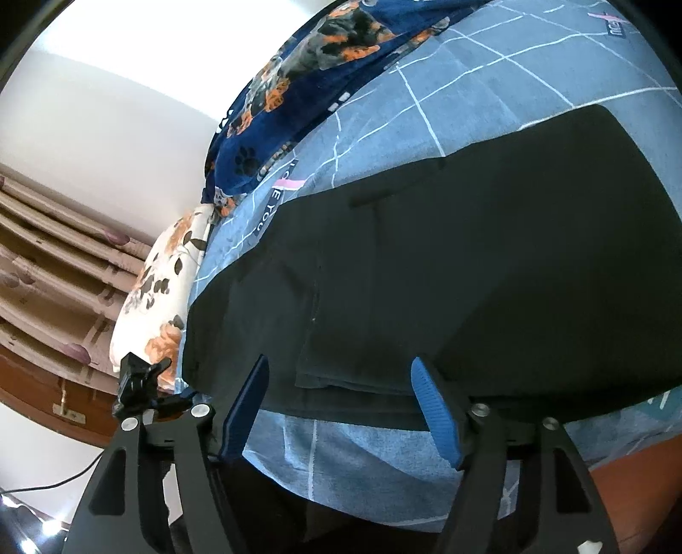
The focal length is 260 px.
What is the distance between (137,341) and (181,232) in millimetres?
387

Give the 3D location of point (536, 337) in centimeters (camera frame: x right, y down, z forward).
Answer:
(8.8, 2.1, 9.1)

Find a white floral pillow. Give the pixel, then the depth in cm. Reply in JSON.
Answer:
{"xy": [162, 290], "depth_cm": 67.0}

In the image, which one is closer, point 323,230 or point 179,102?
point 323,230

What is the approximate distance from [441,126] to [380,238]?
12.4 centimetres

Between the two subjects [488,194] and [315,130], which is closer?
[488,194]

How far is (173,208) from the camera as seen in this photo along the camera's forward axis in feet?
2.785

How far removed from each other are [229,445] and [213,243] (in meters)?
0.666

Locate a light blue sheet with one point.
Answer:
(490,81)

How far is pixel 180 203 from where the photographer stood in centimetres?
83.3

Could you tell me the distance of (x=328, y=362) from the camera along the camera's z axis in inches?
6.84

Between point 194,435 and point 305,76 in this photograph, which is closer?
point 194,435

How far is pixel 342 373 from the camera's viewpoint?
0.162 meters

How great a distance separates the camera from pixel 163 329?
2.031ft

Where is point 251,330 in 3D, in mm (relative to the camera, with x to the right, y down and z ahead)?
(-95, 44, 269)

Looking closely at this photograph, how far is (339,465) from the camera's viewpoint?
0.143m

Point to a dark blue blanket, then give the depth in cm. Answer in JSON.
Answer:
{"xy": [307, 90], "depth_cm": 35.2}

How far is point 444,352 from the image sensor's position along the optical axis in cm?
12.3

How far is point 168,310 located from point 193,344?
1.148 ft

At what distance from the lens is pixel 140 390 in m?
0.305
